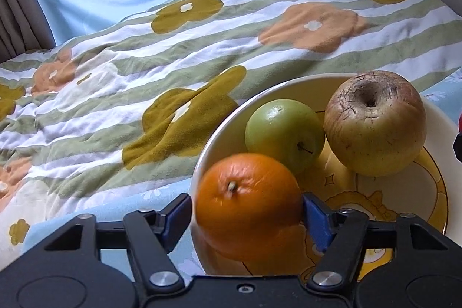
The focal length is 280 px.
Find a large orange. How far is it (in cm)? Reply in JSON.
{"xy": [249, 206], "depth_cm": 12.2}
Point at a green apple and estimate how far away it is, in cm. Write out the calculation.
Pixel: (284, 129)
Endpoints: (251, 115), (321, 150)
Apparent size = √((321 - 251)² + (150 - 115)²) = 78 px
Physical size ≈ 5.3 cm
Depth = focal length × physical size / apparent size = 280 × 5.3 / 78 = 19.0 cm
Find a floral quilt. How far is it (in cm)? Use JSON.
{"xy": [105, 117], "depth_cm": 64.1}
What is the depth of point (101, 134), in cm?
60.4
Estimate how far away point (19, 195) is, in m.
0.505
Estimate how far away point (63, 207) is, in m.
0.472
